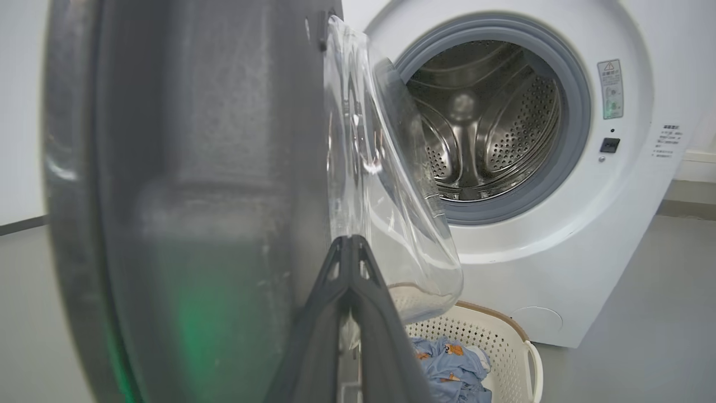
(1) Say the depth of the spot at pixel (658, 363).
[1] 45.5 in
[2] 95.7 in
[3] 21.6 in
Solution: 3
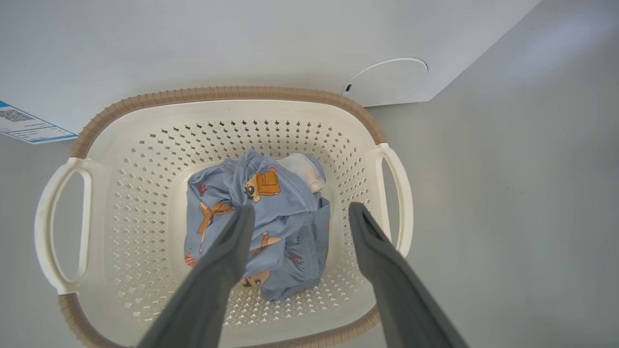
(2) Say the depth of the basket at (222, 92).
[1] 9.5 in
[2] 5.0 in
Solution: 1
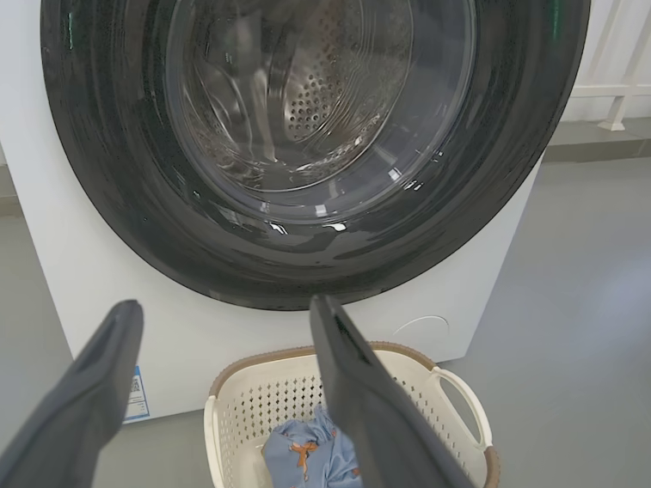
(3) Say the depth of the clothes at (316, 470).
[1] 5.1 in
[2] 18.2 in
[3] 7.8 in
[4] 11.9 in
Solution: 2
